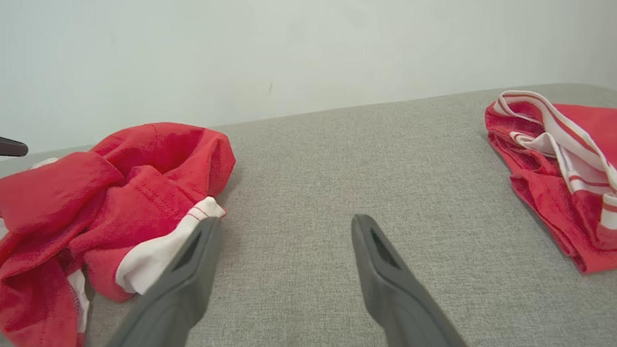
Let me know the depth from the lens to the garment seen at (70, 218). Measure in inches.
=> 8.2 inches
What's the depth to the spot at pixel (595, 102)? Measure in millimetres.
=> 393 millimetres
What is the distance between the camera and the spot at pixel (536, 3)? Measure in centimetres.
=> 53.9 centimetres
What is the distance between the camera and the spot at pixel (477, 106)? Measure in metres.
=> 0.402 metres
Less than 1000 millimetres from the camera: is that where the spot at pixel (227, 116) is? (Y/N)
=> Y
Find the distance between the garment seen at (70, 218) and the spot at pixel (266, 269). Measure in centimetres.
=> 13.3 centimetres
